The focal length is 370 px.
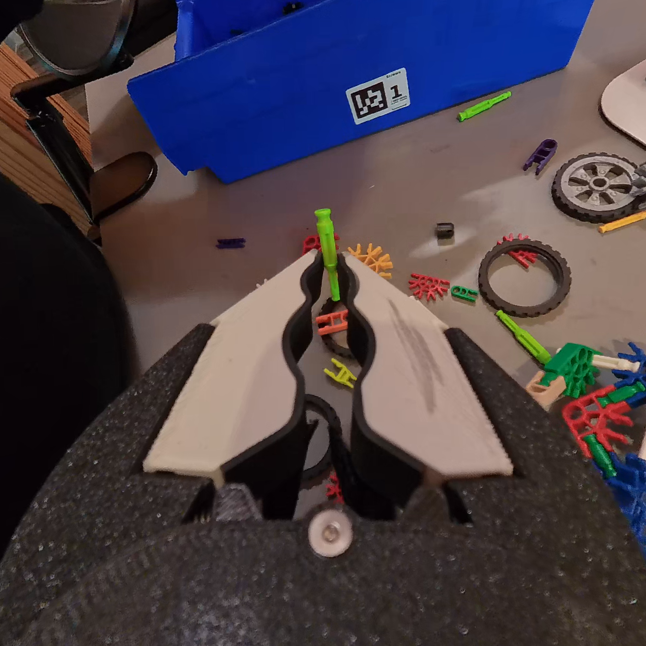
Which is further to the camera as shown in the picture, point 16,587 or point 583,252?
point 583,252

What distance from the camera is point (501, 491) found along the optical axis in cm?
6.2

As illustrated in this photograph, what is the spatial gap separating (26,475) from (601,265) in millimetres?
308

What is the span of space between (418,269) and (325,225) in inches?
4.21

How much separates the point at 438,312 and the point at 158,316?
7.69 inches

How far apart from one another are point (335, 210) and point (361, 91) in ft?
0.258

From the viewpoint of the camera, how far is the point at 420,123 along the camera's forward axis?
262 mm

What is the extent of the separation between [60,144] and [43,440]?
31.0 cm

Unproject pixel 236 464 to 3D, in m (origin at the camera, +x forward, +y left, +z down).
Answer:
(0.067, 0.015, 0.024)

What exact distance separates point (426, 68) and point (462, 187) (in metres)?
0.079

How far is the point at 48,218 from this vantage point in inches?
9.90

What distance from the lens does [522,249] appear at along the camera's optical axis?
7.94 inches

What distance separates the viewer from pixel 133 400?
0.255 feet

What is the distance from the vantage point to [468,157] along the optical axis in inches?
9.44

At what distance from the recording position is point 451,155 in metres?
0.244

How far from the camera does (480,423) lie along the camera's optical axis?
2.86 inches

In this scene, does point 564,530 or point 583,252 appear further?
point 583,252

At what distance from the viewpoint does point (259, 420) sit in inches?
2.90

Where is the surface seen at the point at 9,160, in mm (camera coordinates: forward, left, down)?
(549, 465, -247)

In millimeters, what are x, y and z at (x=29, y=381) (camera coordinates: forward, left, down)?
(198, 150, 28)
